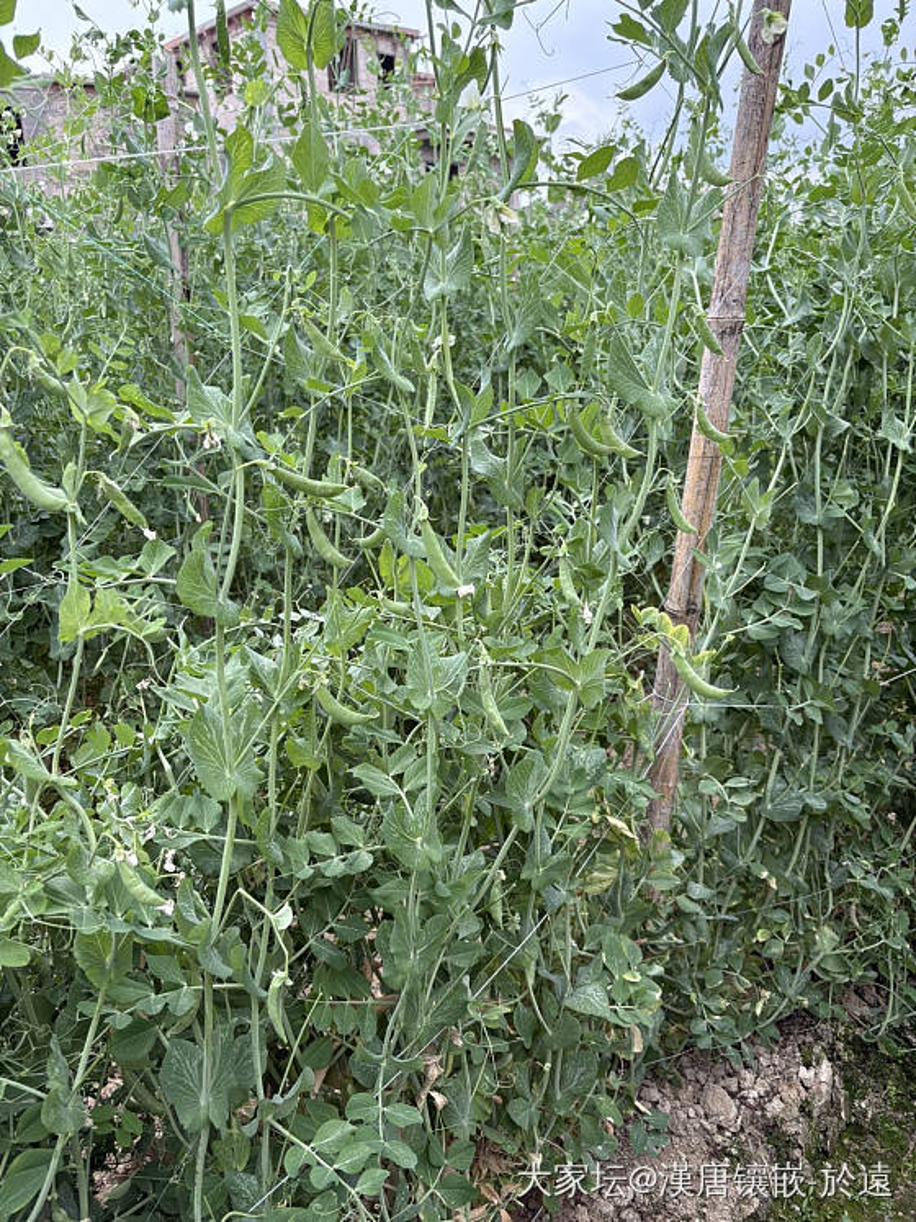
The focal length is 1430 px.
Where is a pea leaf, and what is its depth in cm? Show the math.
Position in the image: (220, 756)
Edge pixels: (197, 712), (244, 797)
Size in pixels = √((244 - 197)² + (797 - 712)²) = 97 px
True size ≈ 9.1 cm
Distance from the camera = focal length × true size / size in pixels = 1430 × 9.1 / 97 = 134.2 cm
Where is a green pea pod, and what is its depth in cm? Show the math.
Position in the image: (277, 1003)
Edge pixels: (277, 970), (282, 1042)
Size in pixels = √((282 - 277)² + (1042 - 970)²) = 72 px
True size ≈ 6.6 cm
Distance from the camera = focal length × true size / size in pixels = 1430 × 6.6 / 72 = 131.1 cm
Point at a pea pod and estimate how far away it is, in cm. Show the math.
Position in the image: (491, 702)
Edge pixels: (481, 660), (501, 736)
Size in pixels = √((501 - 481)² + (736 - 660)²) = 79 px
True size ≈ 7.9 cm
Distance from the camera = focal length × true size / size in pixels = 1430 × 7.9 / 79 = 143.0 cm
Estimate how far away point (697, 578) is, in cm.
203.7
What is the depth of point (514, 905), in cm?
172.3
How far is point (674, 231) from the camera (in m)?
1.472
